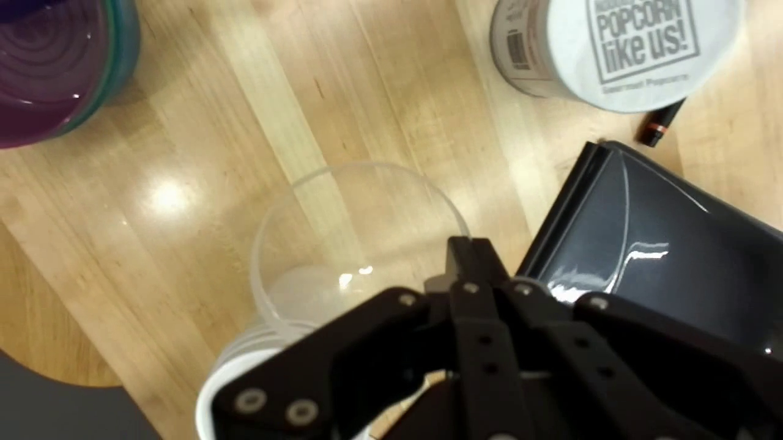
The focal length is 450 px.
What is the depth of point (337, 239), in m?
0.300
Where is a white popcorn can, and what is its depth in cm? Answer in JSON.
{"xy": [642, 43], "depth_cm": 18.2}
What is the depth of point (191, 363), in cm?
32.5
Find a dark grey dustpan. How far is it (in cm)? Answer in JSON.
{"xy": [660, 256], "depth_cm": 30.4}
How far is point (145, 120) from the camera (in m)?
0.271
